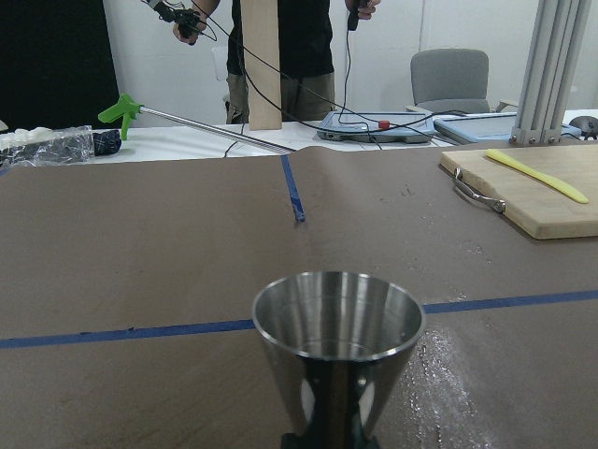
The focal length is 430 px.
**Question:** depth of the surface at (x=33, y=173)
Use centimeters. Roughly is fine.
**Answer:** 61 cm

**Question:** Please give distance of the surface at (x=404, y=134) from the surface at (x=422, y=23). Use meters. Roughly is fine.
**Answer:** 1.70 m

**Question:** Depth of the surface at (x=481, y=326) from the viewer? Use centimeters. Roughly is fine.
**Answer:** 30 cm

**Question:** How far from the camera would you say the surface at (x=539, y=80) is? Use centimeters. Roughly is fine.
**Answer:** 63 cm

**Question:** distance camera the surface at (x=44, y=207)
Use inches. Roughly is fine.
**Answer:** 20 in

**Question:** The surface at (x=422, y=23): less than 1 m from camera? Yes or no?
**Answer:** No

